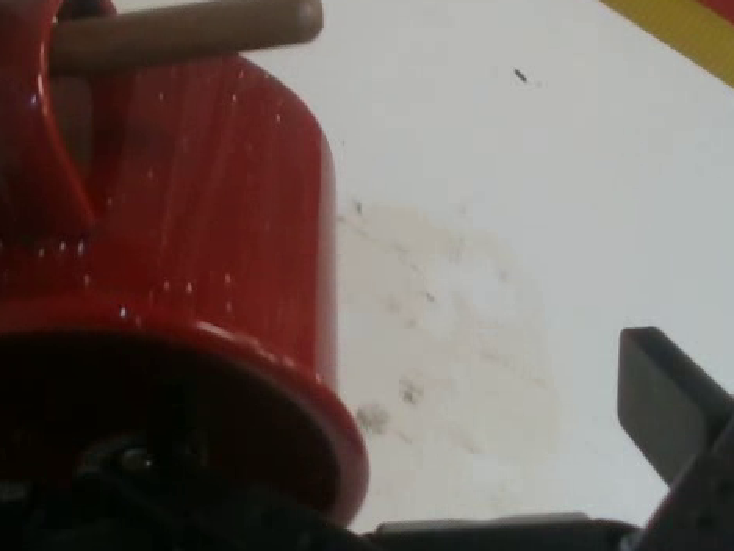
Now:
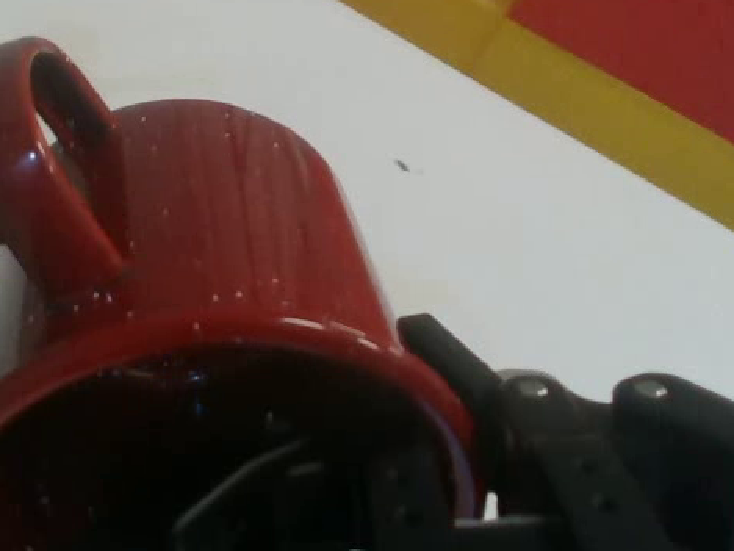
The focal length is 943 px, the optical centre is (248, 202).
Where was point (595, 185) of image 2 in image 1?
[713, 111]
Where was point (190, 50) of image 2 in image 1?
out of view
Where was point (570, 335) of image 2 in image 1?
[686, 256]
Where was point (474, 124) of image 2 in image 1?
[591, 41]
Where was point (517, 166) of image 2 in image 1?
[634, 86]
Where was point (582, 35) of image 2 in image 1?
out of view
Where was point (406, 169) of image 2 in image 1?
[524, 79]
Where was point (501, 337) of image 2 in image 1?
[618, 252]
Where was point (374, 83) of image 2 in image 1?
out of view
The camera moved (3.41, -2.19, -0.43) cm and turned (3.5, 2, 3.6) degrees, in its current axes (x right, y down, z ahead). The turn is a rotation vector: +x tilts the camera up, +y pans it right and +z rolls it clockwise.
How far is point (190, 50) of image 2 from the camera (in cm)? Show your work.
Match in image 1: out of view, so can't triangulate
Estimated depth ≈ 48.0 cm
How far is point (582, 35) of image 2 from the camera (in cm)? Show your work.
Match in image 1: out of view, so can't triangulate
Estimated depth ≈ 75.7 cm
